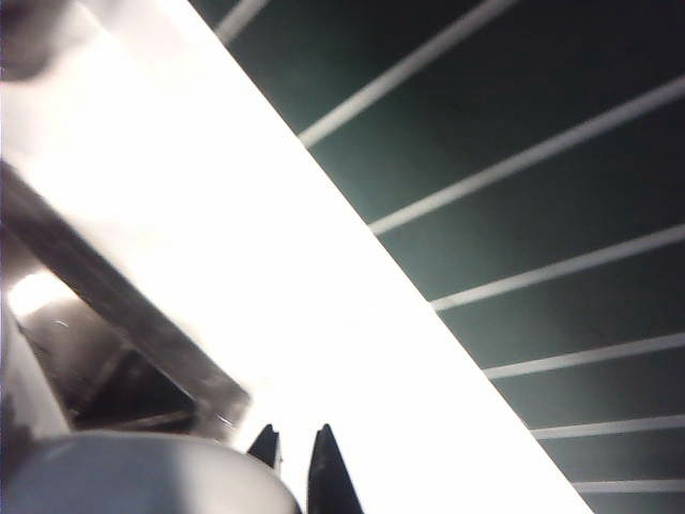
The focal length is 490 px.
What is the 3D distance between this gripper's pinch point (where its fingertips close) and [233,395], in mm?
200

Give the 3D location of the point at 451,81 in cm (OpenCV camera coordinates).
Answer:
(5.3, -9.0, 25.4)

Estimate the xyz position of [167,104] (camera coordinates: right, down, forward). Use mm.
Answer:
(-117, -98, 317)

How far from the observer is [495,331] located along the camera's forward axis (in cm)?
35.0

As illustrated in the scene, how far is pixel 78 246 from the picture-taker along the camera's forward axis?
246 millimetres

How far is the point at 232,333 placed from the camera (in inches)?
11.87

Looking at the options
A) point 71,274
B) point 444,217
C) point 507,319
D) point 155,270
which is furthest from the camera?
point 507,319

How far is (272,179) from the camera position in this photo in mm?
323

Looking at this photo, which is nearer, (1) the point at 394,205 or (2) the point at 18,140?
(2) the point at 18,140

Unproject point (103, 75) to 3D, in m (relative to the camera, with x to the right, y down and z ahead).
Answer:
(-0.148, -0.108, 0.295)

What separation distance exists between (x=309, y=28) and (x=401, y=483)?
316 millimetres

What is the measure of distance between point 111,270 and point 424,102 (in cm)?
18.8

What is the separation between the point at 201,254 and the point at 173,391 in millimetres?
85

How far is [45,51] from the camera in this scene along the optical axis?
255 mm

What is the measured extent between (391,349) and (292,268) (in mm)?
103

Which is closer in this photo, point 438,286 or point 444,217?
point 444,217

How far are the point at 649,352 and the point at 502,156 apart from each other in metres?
0.164

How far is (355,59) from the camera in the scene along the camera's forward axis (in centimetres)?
26.6

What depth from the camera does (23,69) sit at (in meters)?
0.250

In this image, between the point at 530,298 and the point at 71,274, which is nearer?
the point at 71,274

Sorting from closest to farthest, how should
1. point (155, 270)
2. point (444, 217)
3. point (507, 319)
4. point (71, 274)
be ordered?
point (71, 274), point (155, 270), point (444, 217), point (507, 319)

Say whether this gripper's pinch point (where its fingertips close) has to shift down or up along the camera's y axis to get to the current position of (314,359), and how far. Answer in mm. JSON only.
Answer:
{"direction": "down", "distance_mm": 36}

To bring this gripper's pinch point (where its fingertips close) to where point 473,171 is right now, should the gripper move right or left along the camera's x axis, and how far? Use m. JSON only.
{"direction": "right", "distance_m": 0.081}

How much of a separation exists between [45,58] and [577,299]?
0.335 meters

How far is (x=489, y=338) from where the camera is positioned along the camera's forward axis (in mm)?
357

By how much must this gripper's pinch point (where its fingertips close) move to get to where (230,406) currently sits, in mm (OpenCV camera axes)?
(-58, 49, 183)

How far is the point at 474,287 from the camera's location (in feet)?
1.087
